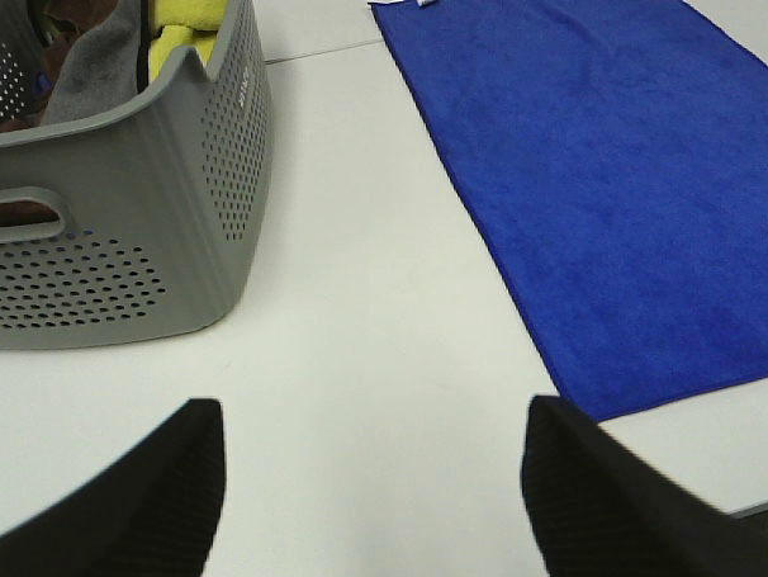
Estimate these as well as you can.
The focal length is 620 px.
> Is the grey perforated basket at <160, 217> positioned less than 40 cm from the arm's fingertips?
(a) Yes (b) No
a
